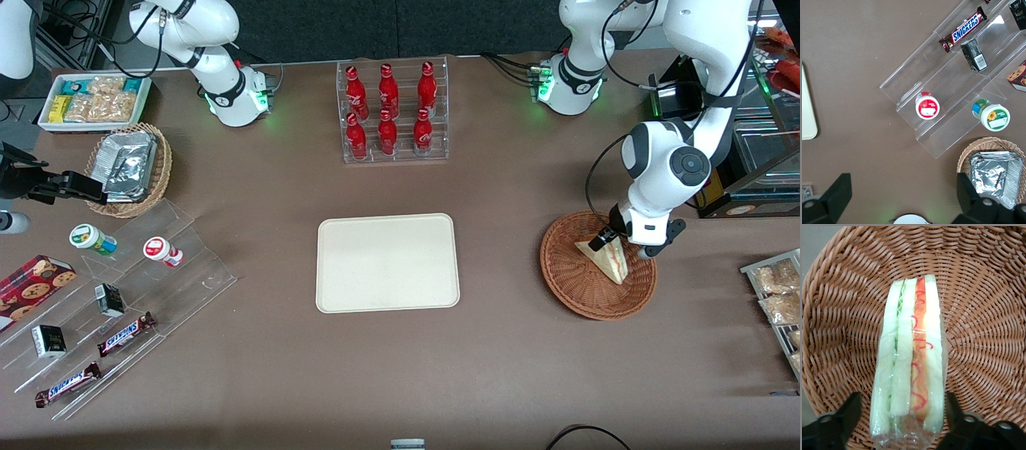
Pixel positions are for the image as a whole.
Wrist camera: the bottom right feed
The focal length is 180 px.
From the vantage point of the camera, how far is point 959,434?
0.297 feet

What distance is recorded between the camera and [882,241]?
7.27 inches

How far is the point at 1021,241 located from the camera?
0.173 m

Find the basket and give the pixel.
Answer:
(991,343)

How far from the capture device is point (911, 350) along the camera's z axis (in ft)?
0.453

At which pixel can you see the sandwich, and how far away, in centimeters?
[909, 361], 13.2 centimeters

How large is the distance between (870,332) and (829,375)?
0.066 m

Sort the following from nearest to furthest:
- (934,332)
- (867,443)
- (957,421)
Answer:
(957,421) < (934,332) < (867,443)

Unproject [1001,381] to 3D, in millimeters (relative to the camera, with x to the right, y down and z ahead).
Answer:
(111, 55, 224)

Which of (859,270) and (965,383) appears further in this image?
(965,383)

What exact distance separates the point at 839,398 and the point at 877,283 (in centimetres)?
13.9

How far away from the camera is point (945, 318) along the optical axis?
22.0 centimetres

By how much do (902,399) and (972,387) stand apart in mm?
138

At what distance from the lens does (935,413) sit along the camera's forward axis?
117 mm

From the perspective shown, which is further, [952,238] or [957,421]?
[952,238]

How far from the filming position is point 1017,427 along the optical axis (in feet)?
0.325

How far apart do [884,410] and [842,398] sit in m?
0.116

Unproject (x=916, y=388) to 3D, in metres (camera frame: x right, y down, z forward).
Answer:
(0.002, 0.034, 0.121)

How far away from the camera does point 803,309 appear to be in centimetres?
17.8
